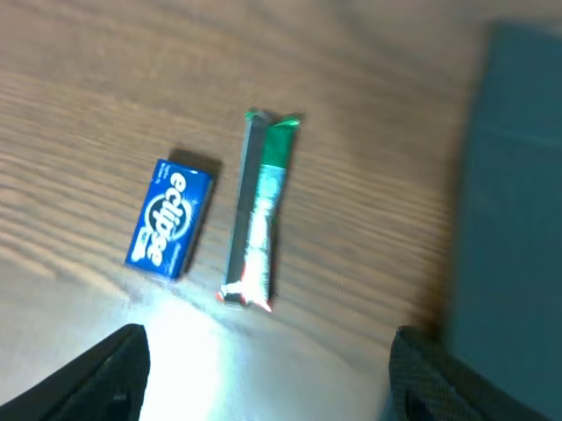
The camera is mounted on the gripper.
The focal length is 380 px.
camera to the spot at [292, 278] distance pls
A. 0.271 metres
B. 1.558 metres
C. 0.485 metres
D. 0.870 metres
A
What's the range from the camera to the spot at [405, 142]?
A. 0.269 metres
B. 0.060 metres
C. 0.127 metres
A
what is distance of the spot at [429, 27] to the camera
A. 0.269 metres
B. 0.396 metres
A
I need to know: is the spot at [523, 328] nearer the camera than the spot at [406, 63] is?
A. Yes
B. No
A
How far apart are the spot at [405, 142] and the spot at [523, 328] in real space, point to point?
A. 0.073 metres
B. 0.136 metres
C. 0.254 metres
B
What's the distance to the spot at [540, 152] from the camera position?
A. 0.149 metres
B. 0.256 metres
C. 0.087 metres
B
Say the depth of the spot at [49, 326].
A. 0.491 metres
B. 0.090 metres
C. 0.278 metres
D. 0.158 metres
C
